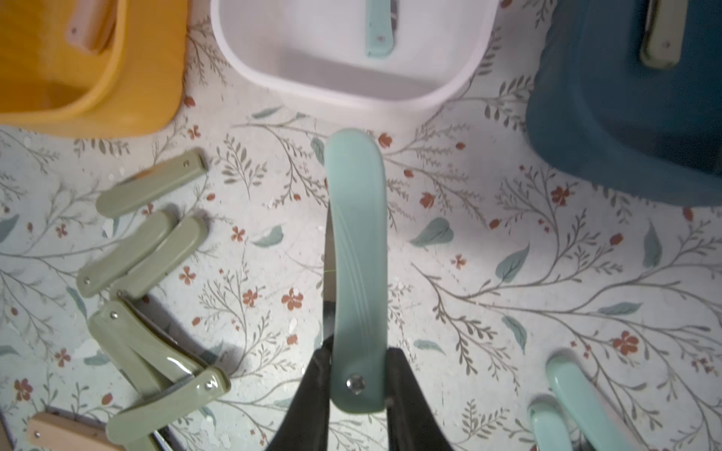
[request] Between point <137, 117> and the mint knife at <356, 233>, which is at greater depth? Return JSON.
[reply] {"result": "point <137, 117>"}
[request] Give the 3D distance separating the mint knife at <356, 233> and point <465, 116>. Give it in centimetres. Return JSON.
[reply] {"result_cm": 16.1}
[request] Tell me the distance from the viewpoint to point <193, 315>. Give it in centimetres. Return JSON.
[reply] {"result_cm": 21.4}
[request] Depth to point <92, 39>, please. Give it in centimetres. Return JSON.
[reply] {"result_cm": 21.5}
[request] How far does the camera sit from point <204, 393>? Give it in centimetres. Return JSON.
[reply] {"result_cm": 19.0}
[request] Give the 3D distance separating point <204, 393> and point <92, 39>. Give it in centimetres. Return JSON.
[reply] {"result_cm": 28.9}
[request] What depth would a depth sensor at the camera report for point <106, 310>? Give it in centimetres. Return JSON.
[reply] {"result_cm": 20.2}
